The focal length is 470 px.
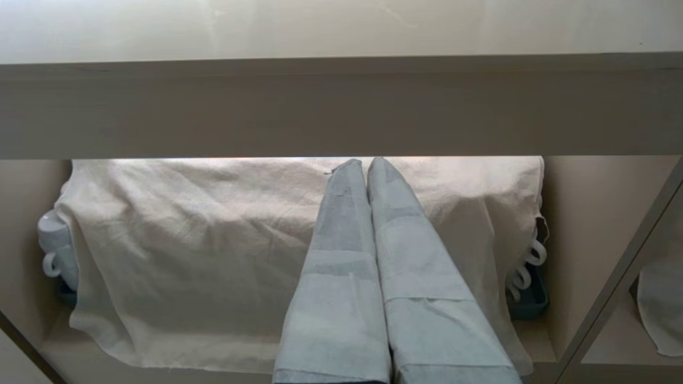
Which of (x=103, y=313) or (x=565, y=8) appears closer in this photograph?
(x=565, y=8)

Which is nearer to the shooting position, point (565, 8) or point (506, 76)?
point (506, 76)

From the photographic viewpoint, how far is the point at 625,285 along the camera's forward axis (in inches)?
22.50

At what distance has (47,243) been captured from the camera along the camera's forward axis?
69.1cm

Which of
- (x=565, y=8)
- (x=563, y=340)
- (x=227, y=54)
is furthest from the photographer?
(x=563, y=340)

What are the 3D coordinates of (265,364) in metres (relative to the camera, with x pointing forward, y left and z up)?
(0.712, 0.115, -0.264)

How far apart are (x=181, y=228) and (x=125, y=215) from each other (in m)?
0.089

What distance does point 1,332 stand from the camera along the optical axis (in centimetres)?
66.3

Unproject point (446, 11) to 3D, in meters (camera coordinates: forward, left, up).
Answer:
(0.431, -0.094, 0.162)

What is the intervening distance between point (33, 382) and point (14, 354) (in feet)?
0.318

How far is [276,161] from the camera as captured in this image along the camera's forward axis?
0.717m

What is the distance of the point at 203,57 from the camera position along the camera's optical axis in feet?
1.233

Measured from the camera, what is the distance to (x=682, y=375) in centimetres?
72.4

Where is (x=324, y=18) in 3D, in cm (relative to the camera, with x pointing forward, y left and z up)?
(42.6, 1.6, 15.4)

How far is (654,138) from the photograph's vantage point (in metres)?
0.426

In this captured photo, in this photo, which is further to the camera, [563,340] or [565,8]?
[563,340]

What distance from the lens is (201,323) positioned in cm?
74.0

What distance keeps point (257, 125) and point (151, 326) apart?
18.78 inches

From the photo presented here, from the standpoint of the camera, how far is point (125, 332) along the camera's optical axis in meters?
0.735

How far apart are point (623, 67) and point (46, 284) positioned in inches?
32.00

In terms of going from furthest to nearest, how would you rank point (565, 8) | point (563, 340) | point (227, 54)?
point (563, 340)
point (565, 8)
point (227, 54)

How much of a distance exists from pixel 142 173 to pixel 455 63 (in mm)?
531

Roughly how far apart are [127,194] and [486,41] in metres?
0.562
